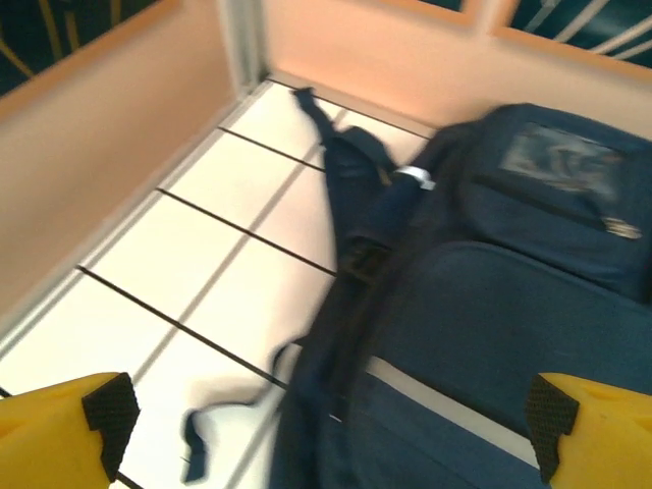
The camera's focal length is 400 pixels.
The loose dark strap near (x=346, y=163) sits 31.5 cm from the gripper's fingertips.
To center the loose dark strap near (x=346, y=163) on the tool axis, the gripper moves 1.8 cm to the right and 2.8 cm down.
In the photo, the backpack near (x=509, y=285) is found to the right of the gripper.
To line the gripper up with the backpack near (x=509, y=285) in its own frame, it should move 10.4 cm to the right and 4.9 cm down.
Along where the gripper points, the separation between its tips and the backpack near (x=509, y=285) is 12.7 cm.
